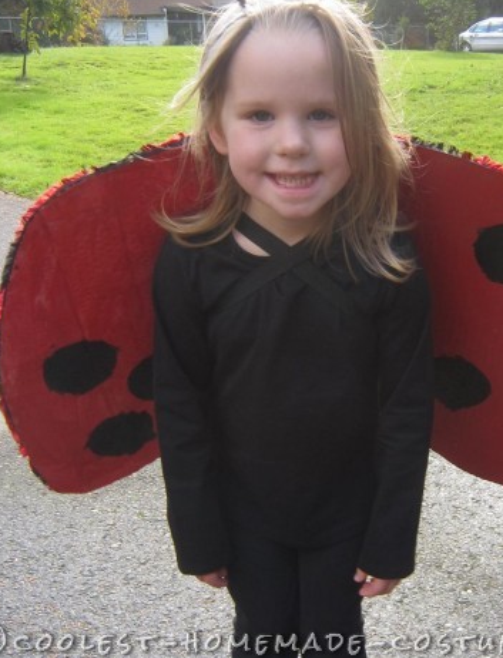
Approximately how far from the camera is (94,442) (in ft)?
7.10

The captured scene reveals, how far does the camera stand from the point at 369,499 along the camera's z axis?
197 centimetres

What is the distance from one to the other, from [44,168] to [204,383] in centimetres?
960

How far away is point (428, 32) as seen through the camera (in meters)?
34.1

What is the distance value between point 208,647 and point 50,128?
1197 centimetres

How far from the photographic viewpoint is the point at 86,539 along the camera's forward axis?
3.52 m

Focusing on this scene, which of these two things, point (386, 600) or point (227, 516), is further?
point (386, 600)

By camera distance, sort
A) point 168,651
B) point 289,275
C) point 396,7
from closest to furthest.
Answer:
point 289,275 → point 168,651 → point 396,7

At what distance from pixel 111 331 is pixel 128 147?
33.5 ft

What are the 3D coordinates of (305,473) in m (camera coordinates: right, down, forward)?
(0.11, 0.29, 1.92)

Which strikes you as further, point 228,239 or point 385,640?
point 385,640

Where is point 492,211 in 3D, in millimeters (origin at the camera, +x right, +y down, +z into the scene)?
(474, -231, 1870)

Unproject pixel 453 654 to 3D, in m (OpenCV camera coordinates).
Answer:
(0.59, 0.96, 2.76)

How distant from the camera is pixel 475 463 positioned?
221 centimetres

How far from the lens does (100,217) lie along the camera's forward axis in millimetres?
1926

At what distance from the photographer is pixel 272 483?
1.94m

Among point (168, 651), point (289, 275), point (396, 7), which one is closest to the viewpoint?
point (289, 275)

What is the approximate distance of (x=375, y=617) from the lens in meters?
2.96

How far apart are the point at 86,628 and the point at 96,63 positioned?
788 inches

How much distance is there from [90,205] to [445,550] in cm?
202

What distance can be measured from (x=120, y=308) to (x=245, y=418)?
37cm

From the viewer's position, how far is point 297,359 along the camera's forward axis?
6.01 feet

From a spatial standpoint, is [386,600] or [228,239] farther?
[386,600]
